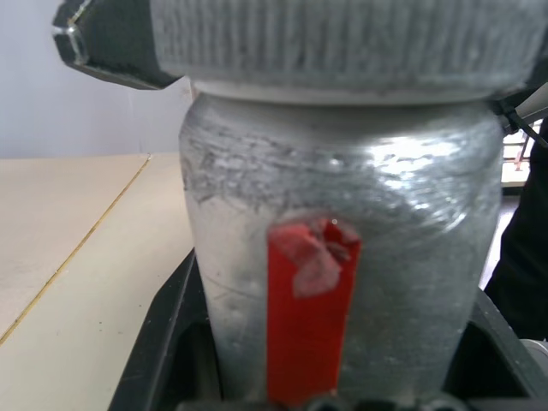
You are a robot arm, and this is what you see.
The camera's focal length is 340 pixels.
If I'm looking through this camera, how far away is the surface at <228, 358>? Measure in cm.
approximately 6.1cm
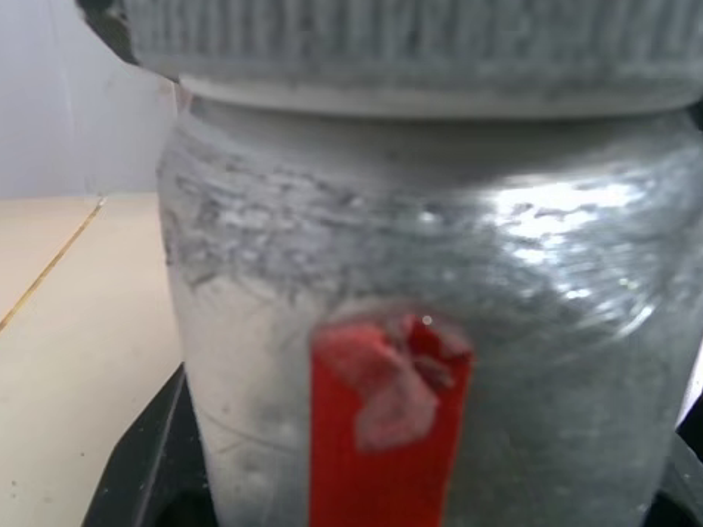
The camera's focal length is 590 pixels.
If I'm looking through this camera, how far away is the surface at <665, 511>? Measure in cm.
approximately 6.3cm
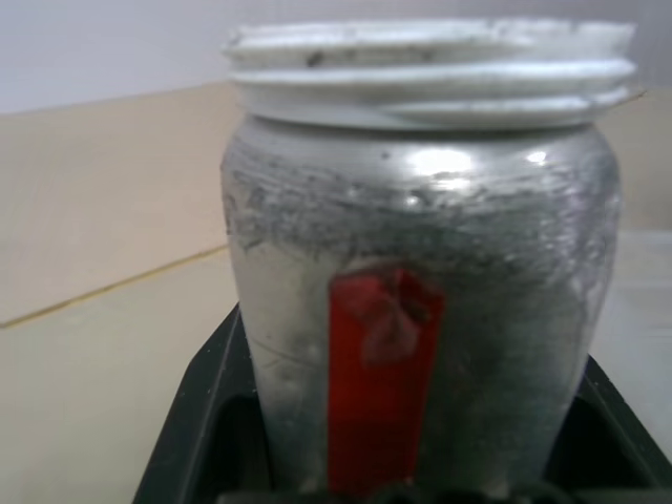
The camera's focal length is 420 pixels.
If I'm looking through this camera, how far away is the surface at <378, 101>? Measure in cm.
approximately 11.0cm
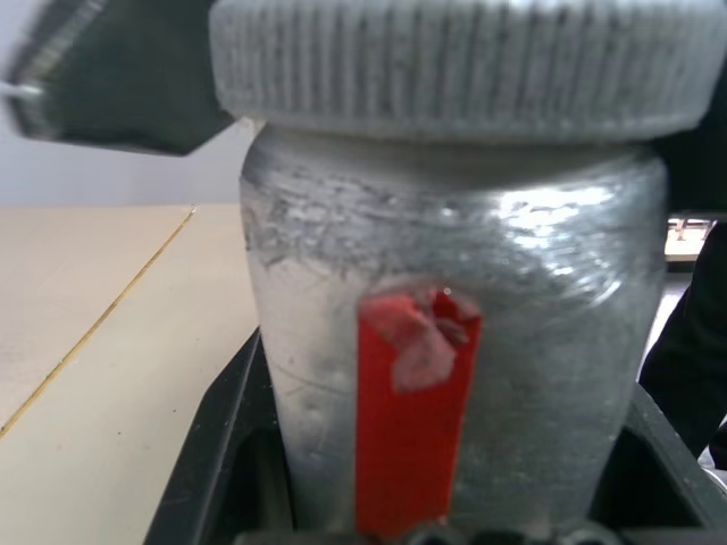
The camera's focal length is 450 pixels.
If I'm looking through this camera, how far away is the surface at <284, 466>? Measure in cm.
approximately 6.2cm
